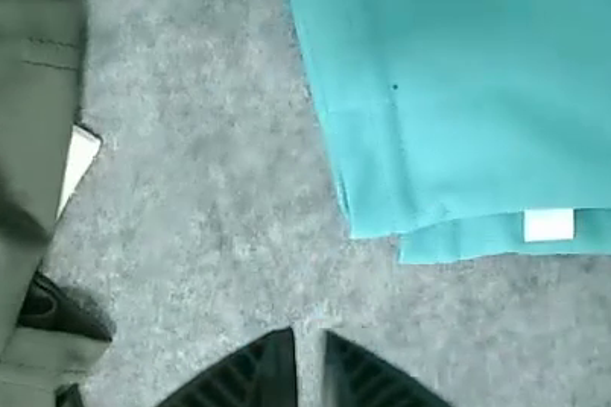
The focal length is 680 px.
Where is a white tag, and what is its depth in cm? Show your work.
Location: (552, 224)
Endpoints: (525, 226), (573, 226)
Apparent span = 573 − 525 = 48 px
True span ≈ 1.5 cm
Depth = focal length × true span ÷ apparent span = 680 × 1.5 ÷ 48 = 21.2 cm
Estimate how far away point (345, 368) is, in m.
0.120
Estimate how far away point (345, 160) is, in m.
0.198
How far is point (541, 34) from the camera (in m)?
0.190
